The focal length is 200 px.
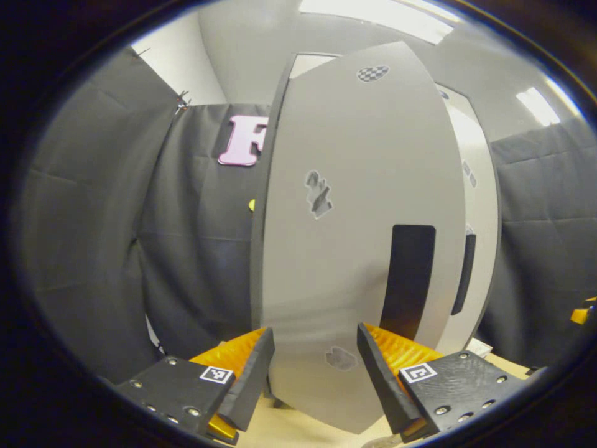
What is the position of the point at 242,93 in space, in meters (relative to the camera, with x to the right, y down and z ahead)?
(-0.855, -2.112, 2.178)

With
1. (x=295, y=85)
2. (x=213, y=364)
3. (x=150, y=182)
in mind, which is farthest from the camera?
(x=150, y=182)

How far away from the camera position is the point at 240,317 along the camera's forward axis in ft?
2.470

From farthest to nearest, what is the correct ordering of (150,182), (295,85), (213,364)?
(150,182)
(295,85)
(213,364)

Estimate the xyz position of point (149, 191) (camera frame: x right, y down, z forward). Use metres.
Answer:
(-0.695, -0.169, 0.721)

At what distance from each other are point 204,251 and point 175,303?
0.332 metres

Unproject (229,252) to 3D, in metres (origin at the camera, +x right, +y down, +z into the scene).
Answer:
(-0.282, 0.128, 0.763)

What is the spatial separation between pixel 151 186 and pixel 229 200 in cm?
41.2

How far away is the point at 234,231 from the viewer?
77.8cm

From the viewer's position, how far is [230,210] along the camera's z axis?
0.792 metres

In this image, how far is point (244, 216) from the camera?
2.605 feet

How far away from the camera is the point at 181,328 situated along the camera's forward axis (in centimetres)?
69.4

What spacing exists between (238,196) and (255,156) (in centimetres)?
23.5

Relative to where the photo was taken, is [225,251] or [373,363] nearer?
[373,363]

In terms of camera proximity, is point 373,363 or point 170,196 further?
point 170,196

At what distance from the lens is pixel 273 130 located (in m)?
0.306

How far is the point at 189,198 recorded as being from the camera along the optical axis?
77.0 centimetres

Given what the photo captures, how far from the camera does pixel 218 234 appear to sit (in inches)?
30.22

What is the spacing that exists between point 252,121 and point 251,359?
108.2 cm

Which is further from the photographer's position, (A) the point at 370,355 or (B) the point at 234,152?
(B) the point at 234,152

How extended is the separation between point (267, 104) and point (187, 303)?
4.056 feet

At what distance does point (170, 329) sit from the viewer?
676 millimetres

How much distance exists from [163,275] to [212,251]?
279 mm
